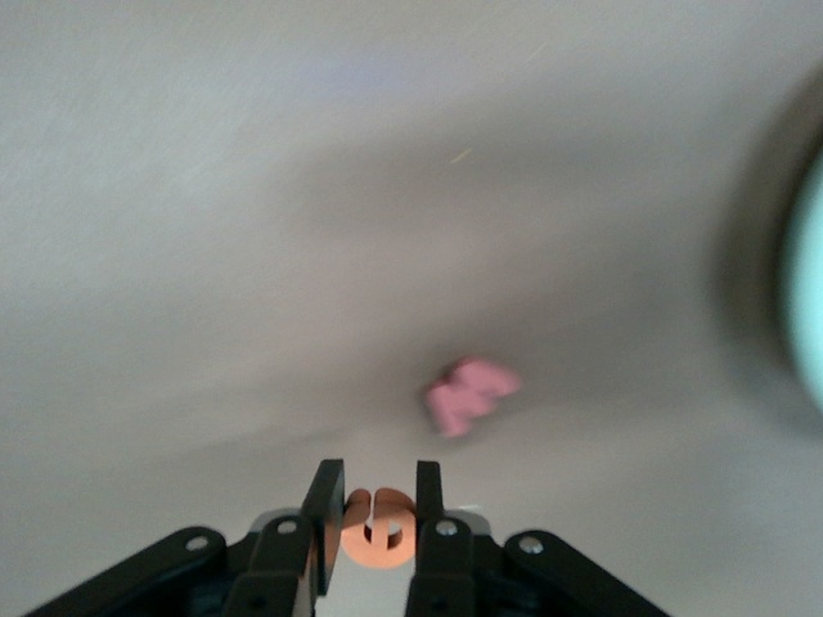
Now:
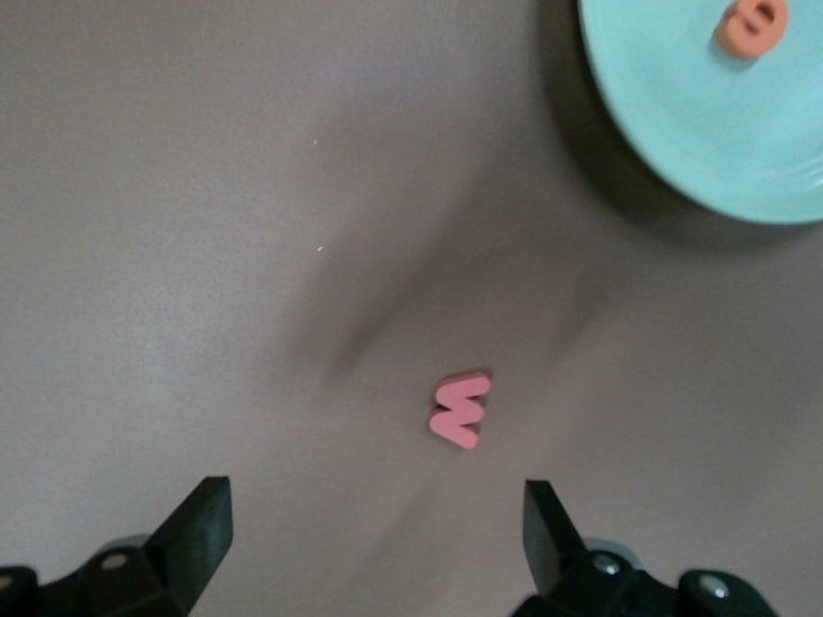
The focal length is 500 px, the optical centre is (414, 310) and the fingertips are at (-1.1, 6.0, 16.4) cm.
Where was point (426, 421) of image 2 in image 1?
[430, 387]
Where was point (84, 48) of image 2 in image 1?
out of view
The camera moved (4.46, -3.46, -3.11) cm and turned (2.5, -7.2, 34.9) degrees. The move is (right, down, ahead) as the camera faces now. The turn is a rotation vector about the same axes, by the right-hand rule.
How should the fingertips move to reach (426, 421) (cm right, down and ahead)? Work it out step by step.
In image 1: (430, 387)
Lens distortion: small
Without the rotation = (430, 387) rotated by (-2.5, 7.2, -34.9) degrees = (539, 367)
Shift in x = 539 − 426 = 113 px
Pixels from centre = 539 − 414 = 125 px
Depth = (focal length × move right − pixels from centre × move ahead) ÷ shift = (500 × 4.46 − 125 × (-3.11)) ÷ 113 = (2230 − (-388.75)) ÷ 113 = 2618.75 ÷ 113 = 23.2 cm
Right of the camera = (x − centre x) × depth ÷ focal length = (426 − 414) × 23.2 ÷ 500 = 0.6 cm
Down from the camera = (y − centre y) × depth ÷ focal length = (421 − 310) × 23.2 ÷ 500 = 5.2 cm
From the fingertips = (right, down, depth) − fingertips = (0.6, 5.2, 23.2) − (-1.1, 6.0, 16.4) = (1.7, -0.8, 6.8) cm
Would closing now pinch that exact spot? no
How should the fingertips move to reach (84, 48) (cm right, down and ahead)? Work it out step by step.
In image 1: out of view, so can't triangulate
Depth ≈ 19.0 cm
Right of the camera ≈ -12.7 cm
Down from the camera ≈ -10.1 cm
From the fingertips = (right, down, depth) − fingertips = (-12.7, -10.1, 19.0) − (-1.1, 6.0, 16.4) = (-11.6, -16.1, 2.6) cm
Would closing now pinch that exact spot? no
